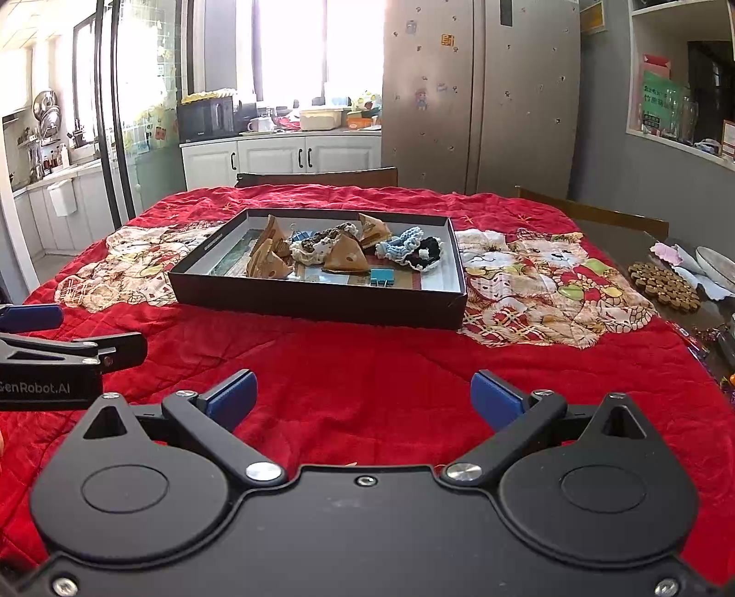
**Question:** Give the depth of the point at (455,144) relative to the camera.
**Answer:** Roughly 1386 mm.

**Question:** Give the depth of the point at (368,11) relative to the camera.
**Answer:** Roughly 1724 mm.

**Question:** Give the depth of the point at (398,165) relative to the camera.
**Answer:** Roughly 1475 mm.

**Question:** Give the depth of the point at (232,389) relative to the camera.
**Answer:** Roughly 104 mm.

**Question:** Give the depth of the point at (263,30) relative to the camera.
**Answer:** Roughly 1868 mm.

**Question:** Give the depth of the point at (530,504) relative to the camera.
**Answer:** Roughly 43 mm.

